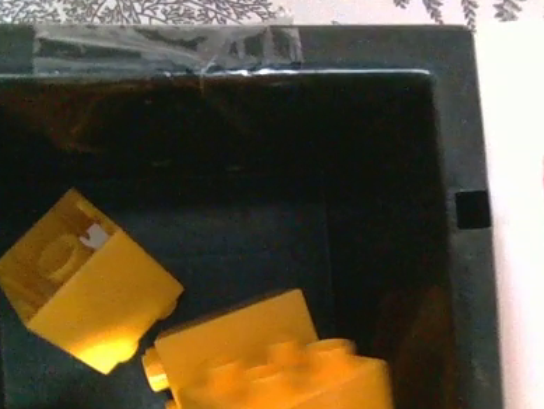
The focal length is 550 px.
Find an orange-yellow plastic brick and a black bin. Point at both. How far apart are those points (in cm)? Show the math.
Orange-yellow plastic brick: at (83, 286), depth ≈ 13.2 cm
Black bin: at (270, 158), depth ≈ 15.1 cm
Offset across the image ≈ 5.7 cm
Depth offset = 15.1 - 13.2 = 1.9 cm
Distance = sqrt(offset across the image^2 + depth offset^2) = sqrt(5.7^2 + 1.9^2) = 6.0 cm
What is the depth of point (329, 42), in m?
0.097
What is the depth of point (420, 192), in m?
0.108
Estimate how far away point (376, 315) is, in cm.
13.6
